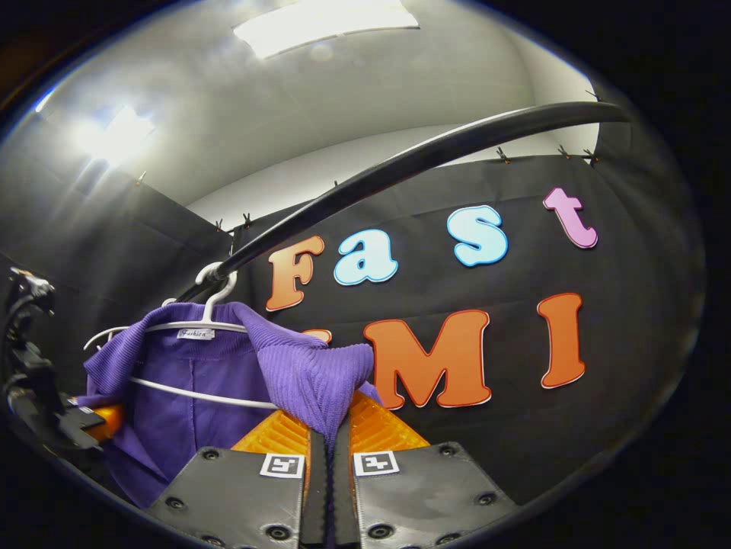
I need to know: is point [319, 162] over 400 centimeters from the camera?
[a] No
[b] Yes
=> a
I need to know: is point [485, 345] over 20 centimeters from the camera?
[a] Yes
[b] No
=> a
I need to know: is point [470, 234] over 50 centimeters from the camera?
[a] No
[b] Yes
=> b
I need to know: is point [284, 457] over 4.4 centimeters from the camera?
[a] Yes
[b] No
=> a
I need to know: is point [344, 313] over 200 centimeters from the camera?
[a] Yes
[b] No
=> b
I need to know: is point [338, 282] over 40 centimeters from the camera?
[a] No
[b] Yes
=> b
Can you tell how far point [410, 292] is from the camera?
[a] 77.8 centimeters
[b] 54.5 centimeters
[c] 158.6 centimeters
[d] 111.1 centimeters
=> a
